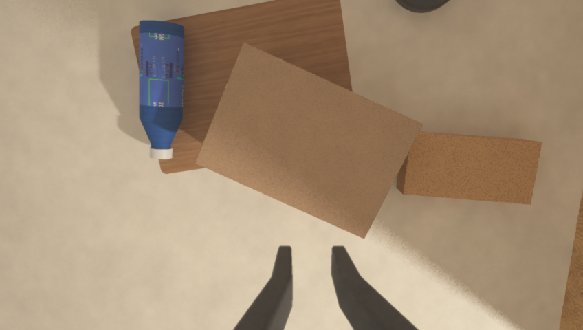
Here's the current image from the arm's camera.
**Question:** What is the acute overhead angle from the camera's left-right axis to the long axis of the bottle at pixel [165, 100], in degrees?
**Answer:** 86

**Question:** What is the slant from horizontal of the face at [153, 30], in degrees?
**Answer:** 1

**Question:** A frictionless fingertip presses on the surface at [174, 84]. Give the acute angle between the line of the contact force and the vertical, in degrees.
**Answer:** 56

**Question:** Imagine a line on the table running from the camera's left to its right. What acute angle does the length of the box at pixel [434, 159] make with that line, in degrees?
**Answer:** 4

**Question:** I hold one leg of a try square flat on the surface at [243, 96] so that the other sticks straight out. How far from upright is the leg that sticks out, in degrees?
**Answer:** 0

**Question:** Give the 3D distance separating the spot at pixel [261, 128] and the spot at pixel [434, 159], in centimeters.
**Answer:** 22.8

